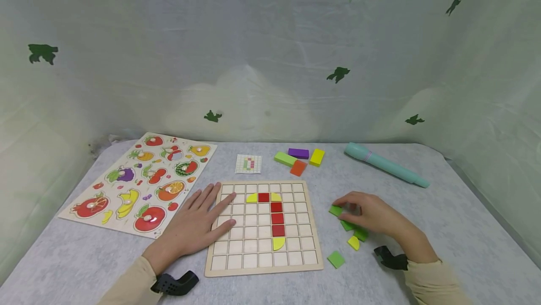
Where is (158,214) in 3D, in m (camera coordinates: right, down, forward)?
(-0.255, 0.148, 0.433)

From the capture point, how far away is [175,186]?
0.488 m

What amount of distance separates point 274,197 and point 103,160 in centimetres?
46.6

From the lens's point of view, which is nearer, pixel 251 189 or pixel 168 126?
pixel 251 189

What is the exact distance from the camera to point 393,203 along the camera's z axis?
1.661 ft

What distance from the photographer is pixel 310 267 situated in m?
0.386

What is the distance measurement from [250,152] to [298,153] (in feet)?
0.461

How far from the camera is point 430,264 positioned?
321 mm

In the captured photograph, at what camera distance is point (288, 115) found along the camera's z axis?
581mm

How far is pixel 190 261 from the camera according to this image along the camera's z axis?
15.06 inches

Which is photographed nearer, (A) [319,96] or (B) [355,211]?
(B) [355,211]

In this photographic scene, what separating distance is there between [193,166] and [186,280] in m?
0.287

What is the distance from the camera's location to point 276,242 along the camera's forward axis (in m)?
0.412

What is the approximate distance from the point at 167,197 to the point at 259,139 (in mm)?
312

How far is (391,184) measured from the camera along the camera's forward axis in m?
0.549

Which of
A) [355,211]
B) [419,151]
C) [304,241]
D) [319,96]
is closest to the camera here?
[304,241]

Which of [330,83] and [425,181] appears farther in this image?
[425,181]

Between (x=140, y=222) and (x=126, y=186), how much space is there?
11.6 centimetres

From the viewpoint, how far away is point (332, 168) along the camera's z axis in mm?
578

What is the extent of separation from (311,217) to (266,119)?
319 mm

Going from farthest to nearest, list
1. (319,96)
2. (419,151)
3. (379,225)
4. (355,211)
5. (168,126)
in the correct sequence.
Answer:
(419,151), (168,126), (319,96), (355,211), (379,225)

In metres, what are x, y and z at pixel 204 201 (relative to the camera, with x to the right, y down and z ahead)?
(-0.168, 0.123, 0.460)

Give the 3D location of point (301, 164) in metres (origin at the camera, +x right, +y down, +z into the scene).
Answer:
(0.064, 0.038, 0.565)
